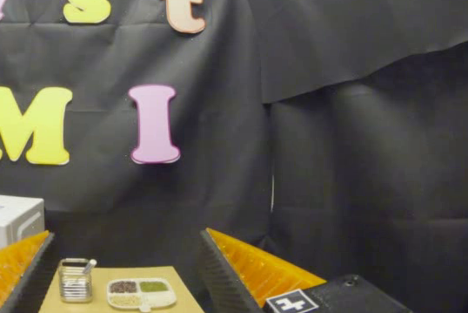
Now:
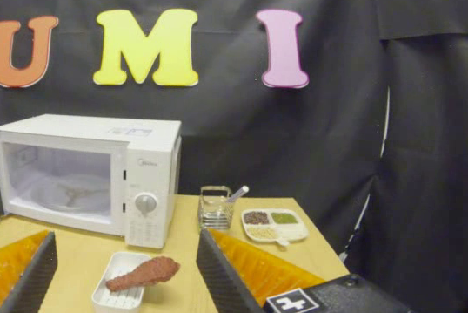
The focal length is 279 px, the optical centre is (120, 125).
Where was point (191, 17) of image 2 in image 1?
[66, 95]
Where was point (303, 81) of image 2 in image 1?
[174, 156]
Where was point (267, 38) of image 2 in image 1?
[138, 115]
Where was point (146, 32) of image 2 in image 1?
[22, 111]
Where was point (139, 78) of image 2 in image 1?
[13, 155]
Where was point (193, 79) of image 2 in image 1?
[64, 158]
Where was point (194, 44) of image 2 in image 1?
[66, 123]
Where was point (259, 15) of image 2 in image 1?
[132, 92]
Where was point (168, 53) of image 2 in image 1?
[41, 132]
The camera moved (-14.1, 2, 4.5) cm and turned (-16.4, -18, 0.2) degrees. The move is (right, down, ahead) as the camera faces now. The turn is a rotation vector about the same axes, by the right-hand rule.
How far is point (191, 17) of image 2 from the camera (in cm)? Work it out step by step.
Same point in image 1: (66, 95)
Lens distortion: too large to triangulate
Depth ≈ 88.2 cm
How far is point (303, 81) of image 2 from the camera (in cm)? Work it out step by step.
Same point in image 1: (174, 156)
Lens distortion: too large to triangulate
Depth ≈ 77.8 cm
